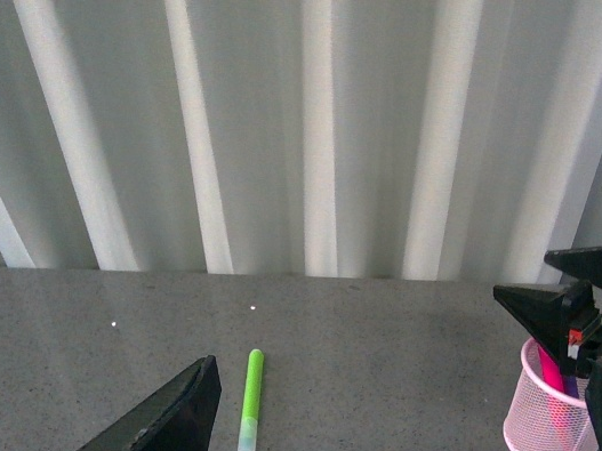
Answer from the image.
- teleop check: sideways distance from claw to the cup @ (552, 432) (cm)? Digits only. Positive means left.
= -15.1
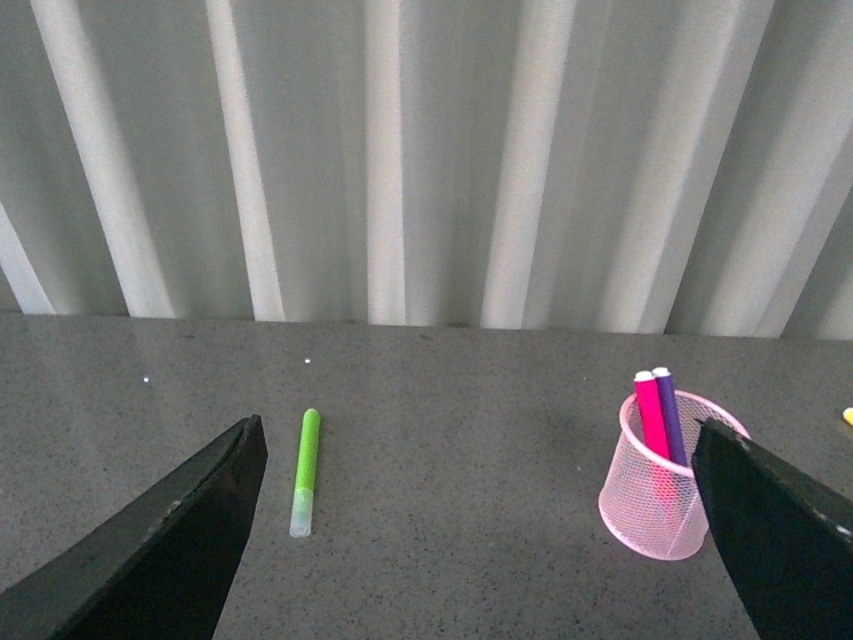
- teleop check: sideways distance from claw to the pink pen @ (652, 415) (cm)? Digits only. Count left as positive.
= -15.3
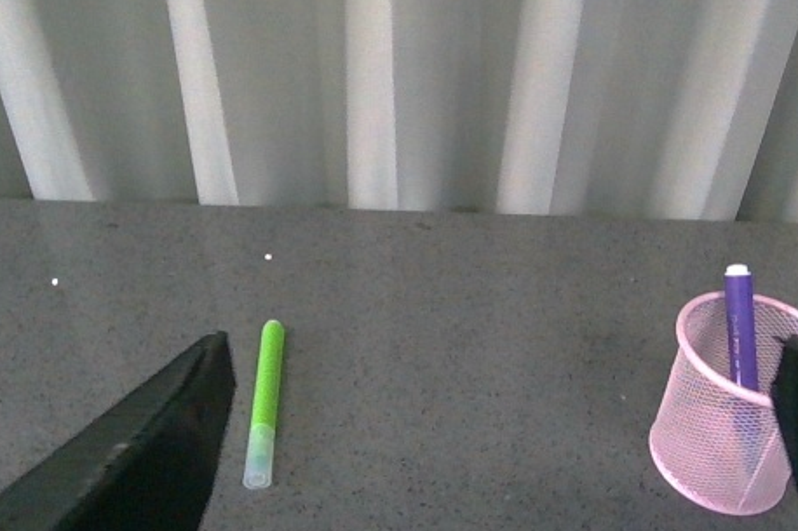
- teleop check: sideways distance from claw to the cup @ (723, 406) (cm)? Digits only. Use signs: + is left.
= -14.2
